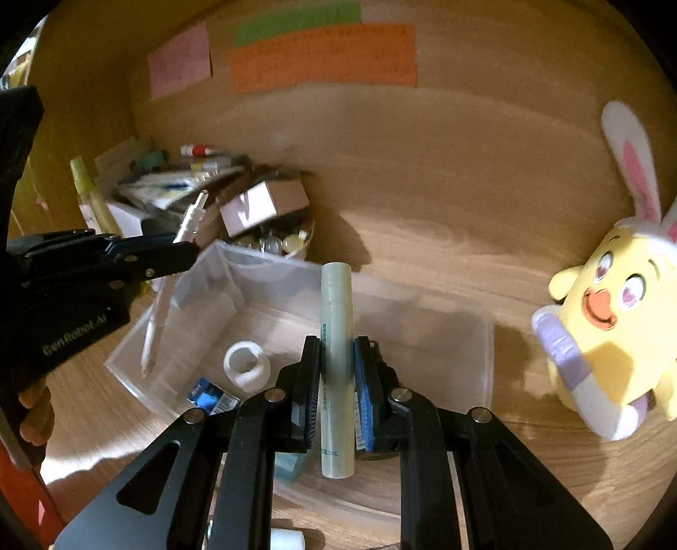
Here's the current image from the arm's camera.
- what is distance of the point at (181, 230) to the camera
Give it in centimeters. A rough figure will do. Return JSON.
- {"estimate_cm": 14}
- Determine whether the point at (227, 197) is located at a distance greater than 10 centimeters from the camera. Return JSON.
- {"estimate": true}
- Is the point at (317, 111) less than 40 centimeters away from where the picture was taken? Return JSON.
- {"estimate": true}
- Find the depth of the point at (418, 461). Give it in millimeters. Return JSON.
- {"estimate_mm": 48}
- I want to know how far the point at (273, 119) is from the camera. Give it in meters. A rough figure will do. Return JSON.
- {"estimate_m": 0.24}
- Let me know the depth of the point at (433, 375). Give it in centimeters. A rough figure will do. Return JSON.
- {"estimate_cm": 21}
